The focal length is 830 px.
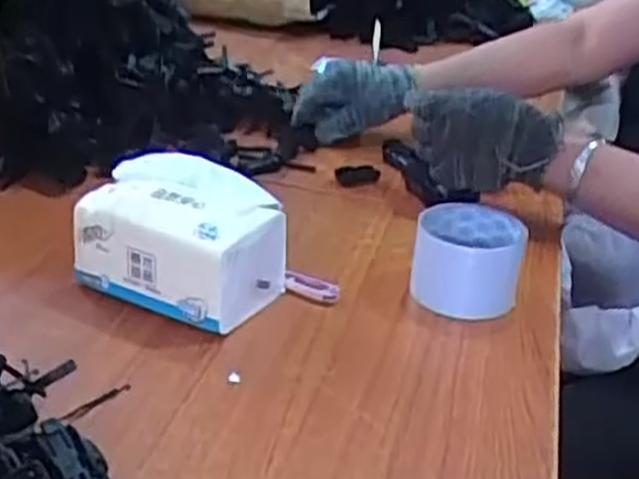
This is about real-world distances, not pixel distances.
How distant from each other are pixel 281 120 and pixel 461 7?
549 mm

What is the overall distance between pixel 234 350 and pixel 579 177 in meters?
0.354

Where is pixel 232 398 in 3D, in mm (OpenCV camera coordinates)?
(-55, 101, 526)

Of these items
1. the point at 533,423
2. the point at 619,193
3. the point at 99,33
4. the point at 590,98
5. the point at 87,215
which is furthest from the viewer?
the point at 590,98

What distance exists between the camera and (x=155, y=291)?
0.587 metres

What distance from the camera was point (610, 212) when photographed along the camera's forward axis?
71.9 centimetres

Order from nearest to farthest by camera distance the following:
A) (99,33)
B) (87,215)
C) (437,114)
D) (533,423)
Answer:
(533,423), (87,215), (437,114), (99,33)

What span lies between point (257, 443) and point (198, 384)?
64 millimetres

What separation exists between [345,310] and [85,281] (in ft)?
0.641

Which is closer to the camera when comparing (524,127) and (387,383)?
(387,383)

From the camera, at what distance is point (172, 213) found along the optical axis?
57.6 centimetres

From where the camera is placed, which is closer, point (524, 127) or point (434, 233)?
point (434, 233)

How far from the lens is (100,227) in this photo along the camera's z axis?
1.933 feet

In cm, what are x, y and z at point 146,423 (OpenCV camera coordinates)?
(-10.2, 10.9, 49.3)

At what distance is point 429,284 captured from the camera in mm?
631

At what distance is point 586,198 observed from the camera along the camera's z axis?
28.05 inches

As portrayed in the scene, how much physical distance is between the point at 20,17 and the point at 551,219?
1.702ft

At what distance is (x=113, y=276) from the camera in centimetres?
60.2

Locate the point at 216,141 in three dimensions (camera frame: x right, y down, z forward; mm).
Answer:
(-110, -104, 888)

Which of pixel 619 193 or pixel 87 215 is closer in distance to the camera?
pixel 87 215

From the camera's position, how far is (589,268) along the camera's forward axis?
0.939m

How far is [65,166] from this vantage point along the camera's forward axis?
0.791 meters

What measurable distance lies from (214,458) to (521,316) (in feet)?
0.873
